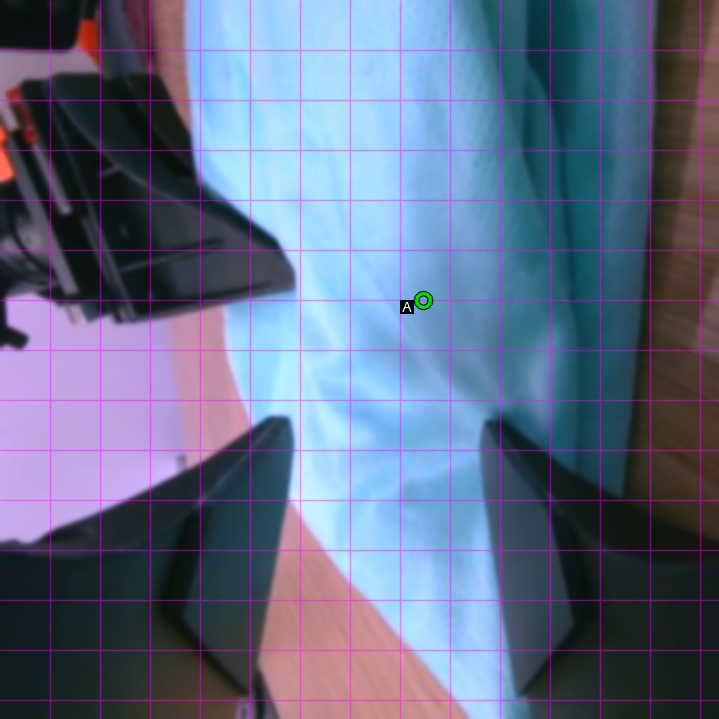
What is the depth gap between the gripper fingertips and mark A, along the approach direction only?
Roughly 0.014 m ahead of the tips.
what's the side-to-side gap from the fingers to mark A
From here, 0.009 m right.
